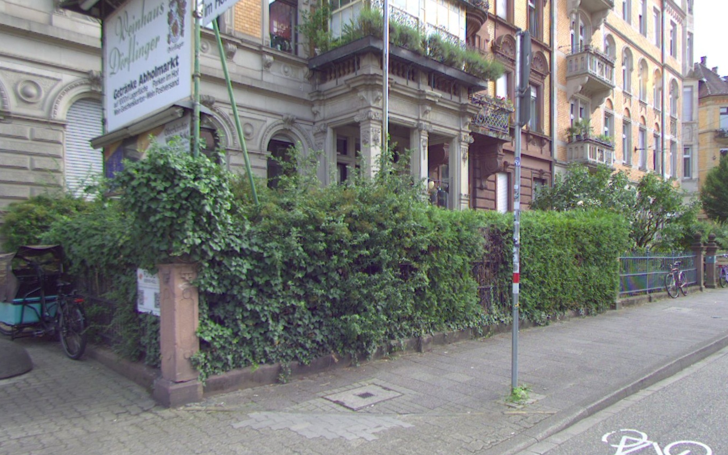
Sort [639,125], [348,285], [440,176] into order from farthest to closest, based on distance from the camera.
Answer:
[639,125] > [440,176] > [348,285]

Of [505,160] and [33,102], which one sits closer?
[33,102]

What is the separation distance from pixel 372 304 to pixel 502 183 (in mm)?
14946

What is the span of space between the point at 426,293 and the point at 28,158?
728 centimetres

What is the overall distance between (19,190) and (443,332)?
7.53 metres

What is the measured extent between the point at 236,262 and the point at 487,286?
15.8 ft

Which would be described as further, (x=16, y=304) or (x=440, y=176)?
(x=440, y=176)

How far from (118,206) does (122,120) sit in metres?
2.44

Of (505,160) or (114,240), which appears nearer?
(114,240)

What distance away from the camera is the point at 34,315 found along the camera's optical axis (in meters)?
7.07

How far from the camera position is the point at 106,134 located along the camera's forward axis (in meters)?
6.73

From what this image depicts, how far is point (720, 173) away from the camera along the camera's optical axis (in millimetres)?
38059

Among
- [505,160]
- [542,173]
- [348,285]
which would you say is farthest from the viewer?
[542,173]

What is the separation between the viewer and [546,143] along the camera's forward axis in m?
22.6

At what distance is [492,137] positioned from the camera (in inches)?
731

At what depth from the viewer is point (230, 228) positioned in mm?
5354

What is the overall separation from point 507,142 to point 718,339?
12.6 metres

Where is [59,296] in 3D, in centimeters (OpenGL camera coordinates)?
(-375, -82, -665)

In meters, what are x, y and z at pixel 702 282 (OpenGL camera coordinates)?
(10.96, -1.73, -17.13)

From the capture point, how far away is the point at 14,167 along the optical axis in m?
9.34

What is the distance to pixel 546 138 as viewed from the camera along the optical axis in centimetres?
2230

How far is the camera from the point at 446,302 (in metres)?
7.77

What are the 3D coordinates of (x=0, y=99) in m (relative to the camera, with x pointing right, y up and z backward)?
(-6.11, 2.07, -9.23)
